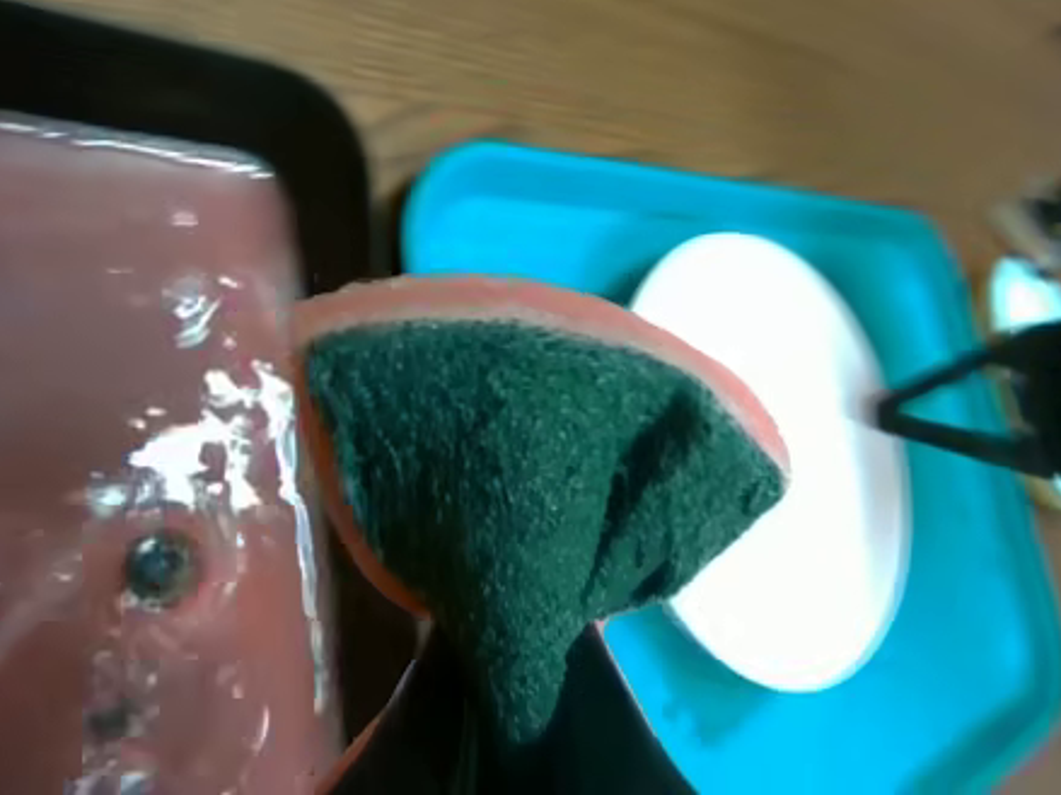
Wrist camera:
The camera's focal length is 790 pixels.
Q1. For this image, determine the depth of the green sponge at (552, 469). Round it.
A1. About 8 centimetres.

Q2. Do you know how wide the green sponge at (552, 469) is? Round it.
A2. About 3 centimetres.

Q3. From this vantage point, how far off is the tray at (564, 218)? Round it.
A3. About 31 centimetres.

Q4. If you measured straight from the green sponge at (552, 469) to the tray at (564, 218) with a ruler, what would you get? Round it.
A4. About 25 centimetres.

